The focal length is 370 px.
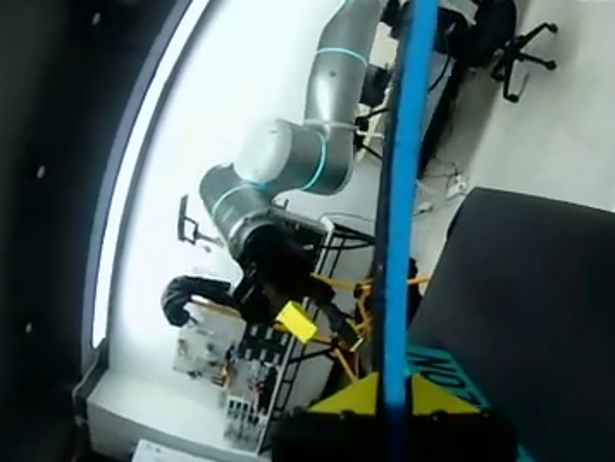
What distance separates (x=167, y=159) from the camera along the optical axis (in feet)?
9.895

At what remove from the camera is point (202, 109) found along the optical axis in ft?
9.639

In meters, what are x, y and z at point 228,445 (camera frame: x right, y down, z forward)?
(-0.886, 2.052, 3.072)

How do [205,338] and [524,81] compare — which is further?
[205,338]

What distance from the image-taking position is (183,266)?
3.188 meters

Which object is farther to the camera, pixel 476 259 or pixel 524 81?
pixel 524 81

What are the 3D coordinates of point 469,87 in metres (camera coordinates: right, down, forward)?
(1.391, -1.326, 2.851)

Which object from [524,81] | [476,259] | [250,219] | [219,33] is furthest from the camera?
[219,33]

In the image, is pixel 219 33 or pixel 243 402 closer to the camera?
pixel 219 33

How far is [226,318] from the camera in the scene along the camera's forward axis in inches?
124.95

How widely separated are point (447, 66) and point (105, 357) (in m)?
4.489

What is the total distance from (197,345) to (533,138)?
329.8 cm

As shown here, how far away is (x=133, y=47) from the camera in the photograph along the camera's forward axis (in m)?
2.475

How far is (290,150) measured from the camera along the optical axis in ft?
1.735

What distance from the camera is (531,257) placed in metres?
0.584

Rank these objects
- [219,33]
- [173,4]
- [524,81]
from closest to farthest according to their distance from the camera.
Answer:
[524,81]
[173,4]
[219,33]

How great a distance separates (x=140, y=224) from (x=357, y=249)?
2013 mm

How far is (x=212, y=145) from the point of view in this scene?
300.2 centimetres

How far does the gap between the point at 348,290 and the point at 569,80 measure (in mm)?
2185

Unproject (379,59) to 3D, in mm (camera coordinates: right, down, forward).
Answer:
(550, -1461, 2799)

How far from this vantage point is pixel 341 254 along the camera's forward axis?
3210 mm

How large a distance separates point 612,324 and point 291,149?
53.6 cm

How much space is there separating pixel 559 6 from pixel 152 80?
311.4cm
